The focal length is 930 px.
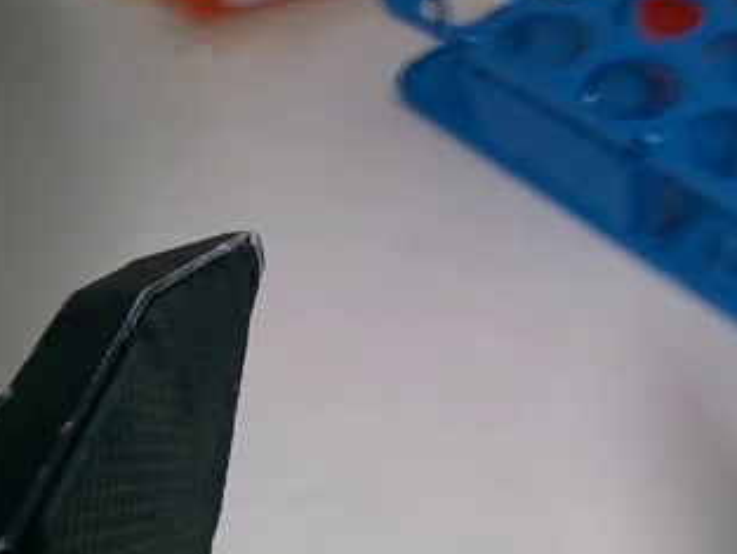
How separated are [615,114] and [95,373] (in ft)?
0.69

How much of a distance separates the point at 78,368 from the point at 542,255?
0.687ft

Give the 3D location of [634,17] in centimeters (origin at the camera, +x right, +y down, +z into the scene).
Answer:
(8.2, -8.0, 27.2)

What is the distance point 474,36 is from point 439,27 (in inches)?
0.51

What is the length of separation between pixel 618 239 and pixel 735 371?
2.06 inches

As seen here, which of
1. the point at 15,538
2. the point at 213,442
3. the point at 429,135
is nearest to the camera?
the point at 15,538

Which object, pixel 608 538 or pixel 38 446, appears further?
pixel 608 538

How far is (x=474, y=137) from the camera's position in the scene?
0.986 feet

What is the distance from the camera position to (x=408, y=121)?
0.32m

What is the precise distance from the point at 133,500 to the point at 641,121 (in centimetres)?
19.6

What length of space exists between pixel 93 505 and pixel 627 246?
0.21 meters

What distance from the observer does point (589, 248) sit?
0.27 m

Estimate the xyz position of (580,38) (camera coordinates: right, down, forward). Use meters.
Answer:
(0.064, -0.072, 0.270)

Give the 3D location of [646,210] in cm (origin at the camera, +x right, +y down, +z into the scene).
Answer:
(7.7, -1.8, 24.8)

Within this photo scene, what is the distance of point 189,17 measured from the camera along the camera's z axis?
38.5 centimetres

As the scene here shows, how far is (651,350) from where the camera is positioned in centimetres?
23.8

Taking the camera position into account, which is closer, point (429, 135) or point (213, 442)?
point (213, 442)

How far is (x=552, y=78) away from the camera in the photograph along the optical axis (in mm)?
254

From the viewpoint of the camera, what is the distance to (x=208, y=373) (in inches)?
3.48

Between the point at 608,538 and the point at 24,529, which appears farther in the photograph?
the point at 608,538

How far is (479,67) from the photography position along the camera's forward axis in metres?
0.27

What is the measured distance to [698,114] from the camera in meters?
0.23

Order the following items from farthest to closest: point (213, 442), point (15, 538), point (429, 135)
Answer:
1. point (429, 135)
2. point (213, 442)
3. point (15, 538)
